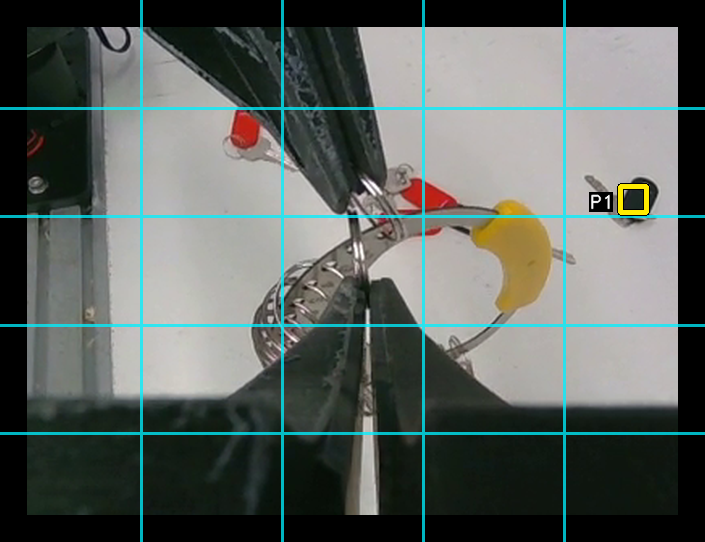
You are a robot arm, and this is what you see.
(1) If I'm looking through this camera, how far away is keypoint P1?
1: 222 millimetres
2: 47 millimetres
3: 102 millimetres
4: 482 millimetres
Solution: 4
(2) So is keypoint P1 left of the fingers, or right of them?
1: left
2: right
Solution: 2
